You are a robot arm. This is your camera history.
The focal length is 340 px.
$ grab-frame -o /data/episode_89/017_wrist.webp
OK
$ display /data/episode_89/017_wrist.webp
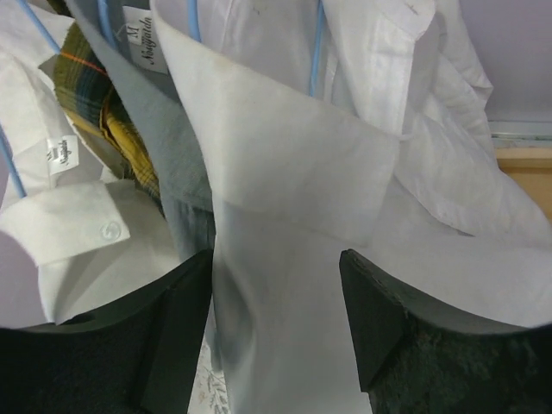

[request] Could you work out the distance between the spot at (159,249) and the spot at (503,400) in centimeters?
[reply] 24.9 cm.
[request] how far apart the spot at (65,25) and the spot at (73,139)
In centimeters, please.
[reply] 8.1 cm.
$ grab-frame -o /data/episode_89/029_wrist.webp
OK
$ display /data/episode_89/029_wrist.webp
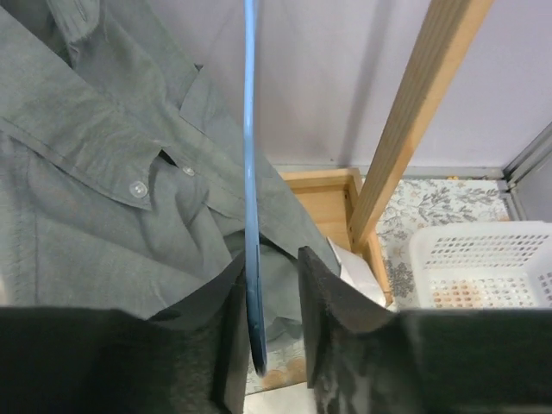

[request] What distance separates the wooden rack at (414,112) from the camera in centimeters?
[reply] 28.8 cm.
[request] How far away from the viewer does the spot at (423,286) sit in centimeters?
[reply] 43.3 cm.
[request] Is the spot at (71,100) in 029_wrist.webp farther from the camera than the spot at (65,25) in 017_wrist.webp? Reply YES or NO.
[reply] NO.
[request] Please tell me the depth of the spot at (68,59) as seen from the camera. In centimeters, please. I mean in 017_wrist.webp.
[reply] 20.9 cm.
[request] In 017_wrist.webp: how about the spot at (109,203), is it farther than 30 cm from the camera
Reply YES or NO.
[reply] NO.
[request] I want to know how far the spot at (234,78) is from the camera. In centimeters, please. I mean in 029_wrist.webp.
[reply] 48.3 cm.
